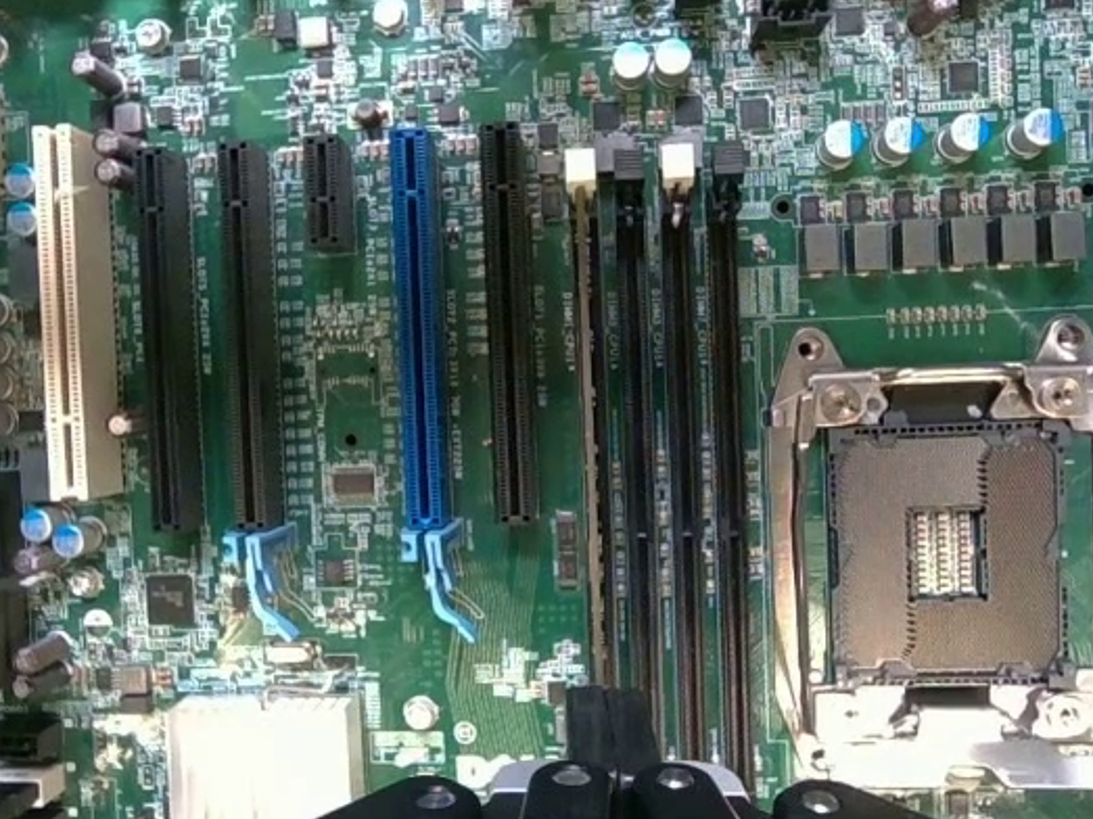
- If I add a logo on one half, which half makes it overlap the empty chip socket, left or right?
- right
- Reading the scene right to left like a line of text, which comes first, the ram or the empty chip socket?
- the empty chip socket
